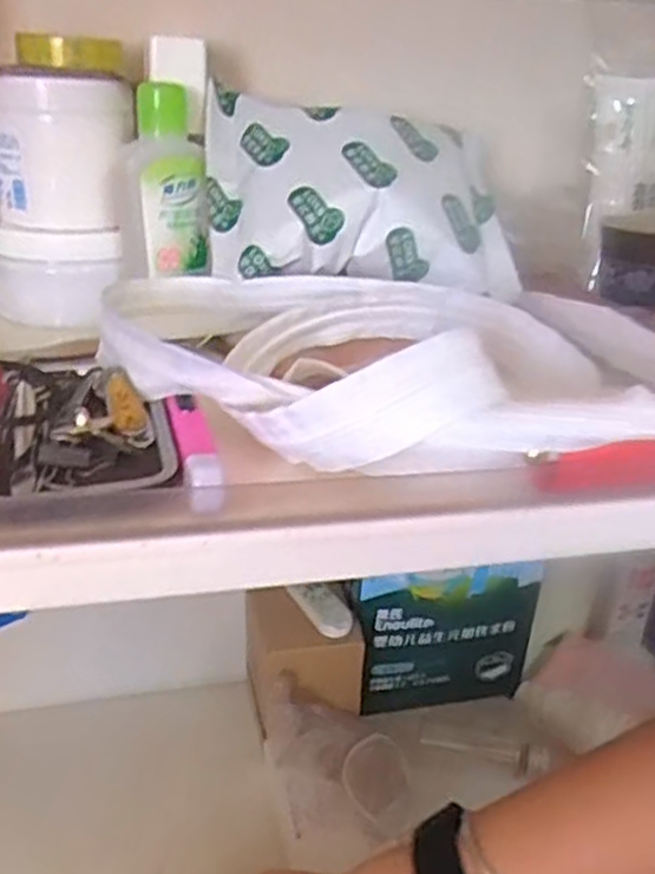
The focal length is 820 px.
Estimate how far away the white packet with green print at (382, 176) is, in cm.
40.2
